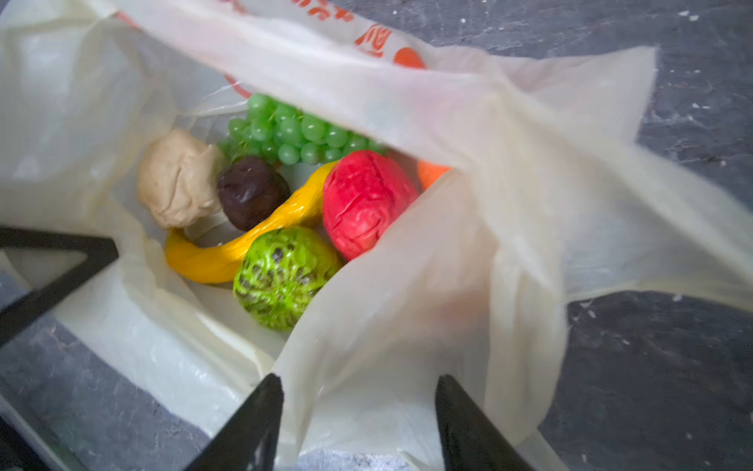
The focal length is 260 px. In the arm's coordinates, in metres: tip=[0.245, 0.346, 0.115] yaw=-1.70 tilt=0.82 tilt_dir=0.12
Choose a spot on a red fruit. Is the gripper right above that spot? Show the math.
Red fruit: pixel (370, 190)
Spot straight below the gripper: (395, 356)
Error right in the picture ≈ -0.003 m
Error up in the picture ≈ 0.093 m
Picture right, in the arm's axes = (cos(yaw), sin(yaw)) = (cos(-1.70), sin(-1.70)) = (-0.129, -0.992)
Picture up, in the arm's axes = (-sin(yaw), cos(yaw)) = (0.992, -0.129)
Move = error right × picture right + error up × picture up = -0.003 × (-0.129, -0.992) + 0.093 × (0.992, -0.129) = (0.093, -0.009) m
New position = tip + move = (0.245, 0.346) + (0.093, -0.009) = (0.338, 0.337) m
Length of the move = √(0.093² + (-0.009)²) = 0.093 m
Lined up (within 0.02 m)? 0.093 ≥ 0.02, so no
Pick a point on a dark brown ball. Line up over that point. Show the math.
Dark brown ball: pixel (252, 188)
Spot straight below the gripper: (395, 356)
Error right in the picture ≈ -0.099 m
Error up in the picture ≈ 0.114 m
Picture right, in the arm's axes = (cos(yaw), sin(yaw)) = (cos(-1.70), sin(-1.70)) = (-0.129, -0.992)
Picture up, in the arm's axes = (-sin(yaw), cos(yaw)) = (0.992, -0.129)
Move = error right × picture right + error up × picture up = -0.099 × (-0.129, -0.992) + 0.114 × (0.992, -0.129) = (0.126, 0.084) m
New position = tip + move = (0.245, 0.346) + (0.126, 0.084) = (0.371, 0.430) m
Length of the move = √(0.126² + 0.084²) = 0.151 m
Lined up before moving (within 0.02 m)? 0.151 ≥ 0.02, so no
